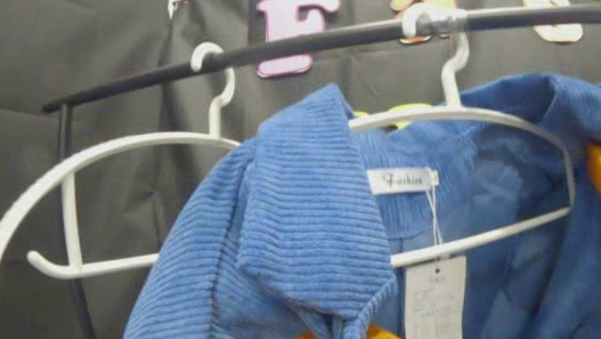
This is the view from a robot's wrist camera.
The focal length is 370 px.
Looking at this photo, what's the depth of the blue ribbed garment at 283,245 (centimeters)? 12 cm
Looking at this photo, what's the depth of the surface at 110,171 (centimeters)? 94 cm
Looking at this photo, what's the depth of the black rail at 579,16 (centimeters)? 19 cm
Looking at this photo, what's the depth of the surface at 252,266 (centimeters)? 11 cm
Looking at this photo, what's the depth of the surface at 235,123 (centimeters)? 106 cm
